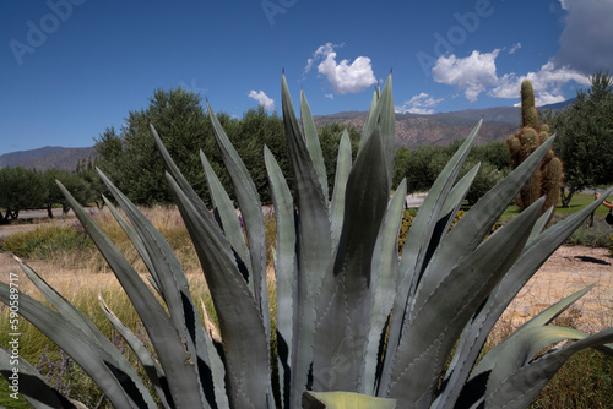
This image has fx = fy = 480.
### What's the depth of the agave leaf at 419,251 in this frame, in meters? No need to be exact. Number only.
1.7

